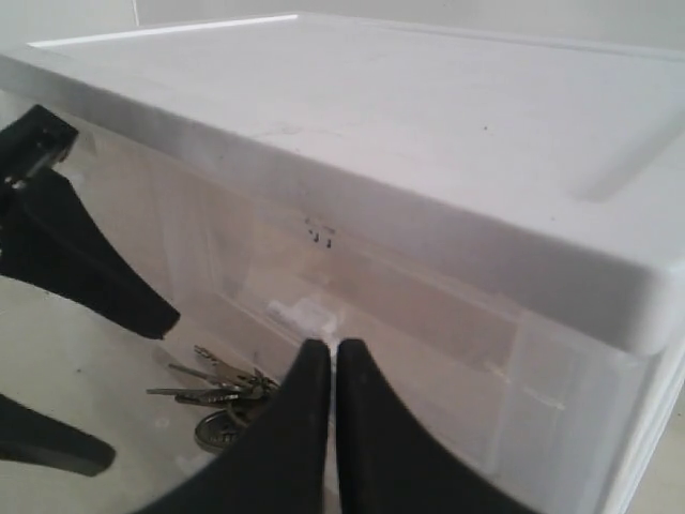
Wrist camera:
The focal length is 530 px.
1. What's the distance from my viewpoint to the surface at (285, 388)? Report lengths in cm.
9 cm or so.
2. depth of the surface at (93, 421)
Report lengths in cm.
The depth is 34 cm.
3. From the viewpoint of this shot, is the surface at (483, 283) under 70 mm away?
no
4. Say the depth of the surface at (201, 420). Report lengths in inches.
13 in from the camera.
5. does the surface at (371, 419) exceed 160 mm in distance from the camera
no
